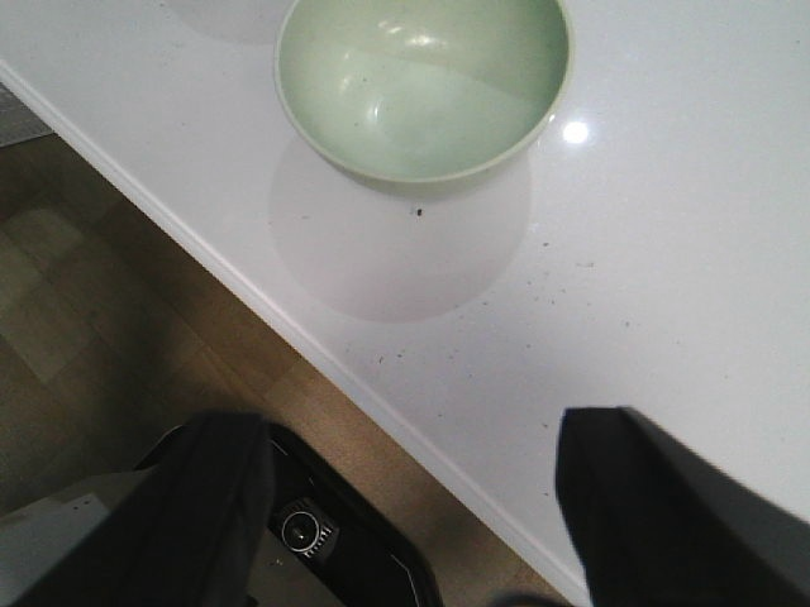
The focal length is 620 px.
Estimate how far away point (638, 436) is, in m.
0.096
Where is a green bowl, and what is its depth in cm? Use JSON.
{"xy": [411, 91], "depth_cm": 33.4}
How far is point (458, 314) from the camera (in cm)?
30.6
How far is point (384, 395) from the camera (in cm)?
29.7
